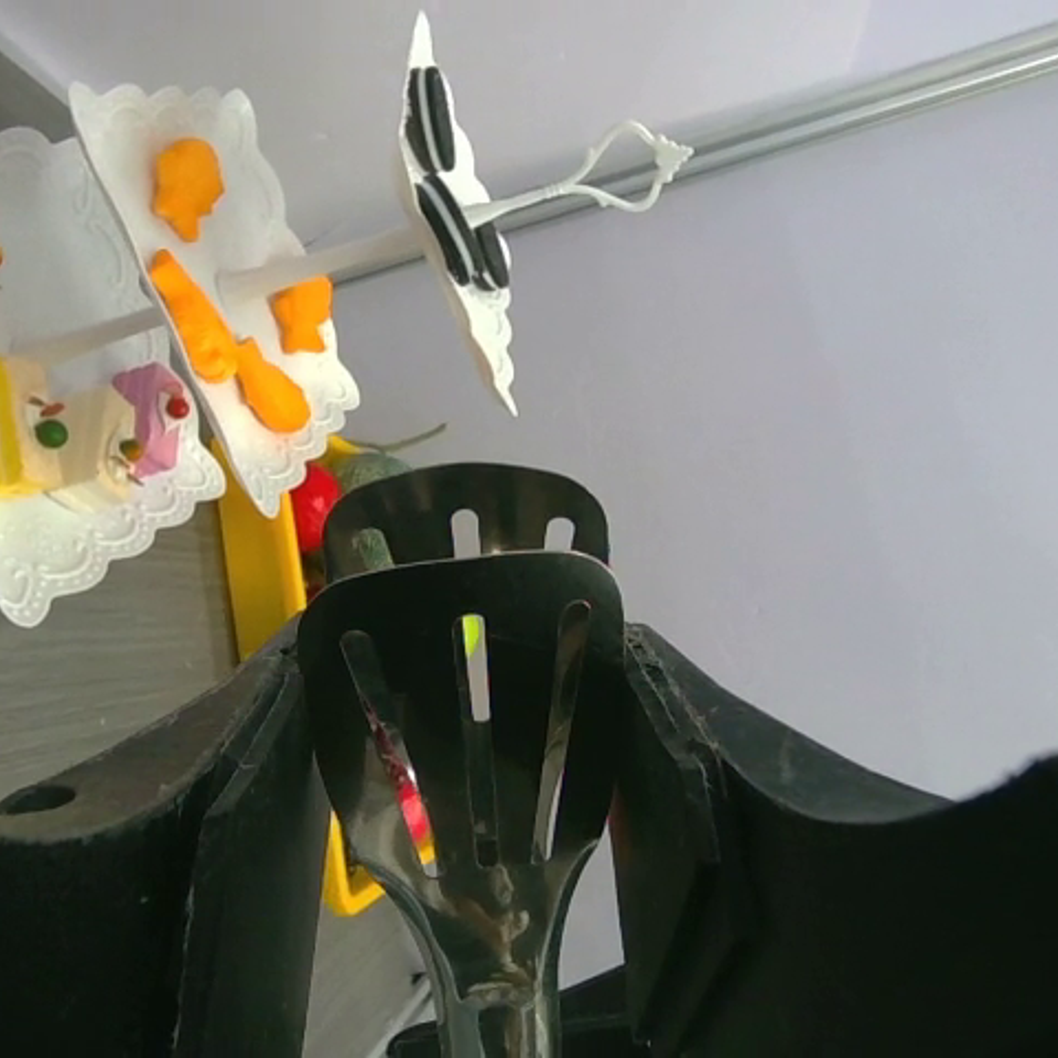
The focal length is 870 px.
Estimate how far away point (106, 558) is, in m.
0.48
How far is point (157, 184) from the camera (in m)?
0.40
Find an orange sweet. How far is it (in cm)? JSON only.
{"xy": [190, 188], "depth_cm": 41.1}
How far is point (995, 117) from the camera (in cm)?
80.0
